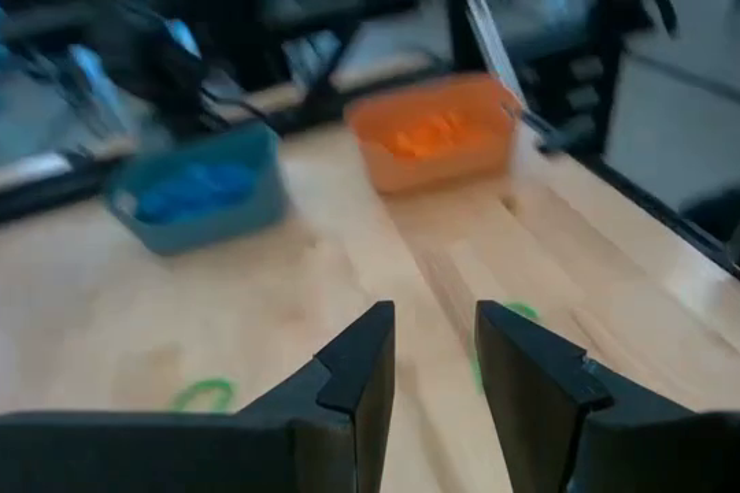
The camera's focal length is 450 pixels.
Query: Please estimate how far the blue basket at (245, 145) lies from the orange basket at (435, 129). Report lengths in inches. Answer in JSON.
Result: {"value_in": 7.6}
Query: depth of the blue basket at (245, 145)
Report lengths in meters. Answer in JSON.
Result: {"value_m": 0.452}
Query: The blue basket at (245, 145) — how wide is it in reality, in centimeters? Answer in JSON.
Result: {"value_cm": 14.3}
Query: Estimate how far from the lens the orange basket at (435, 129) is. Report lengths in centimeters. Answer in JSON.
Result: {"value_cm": 42.7}
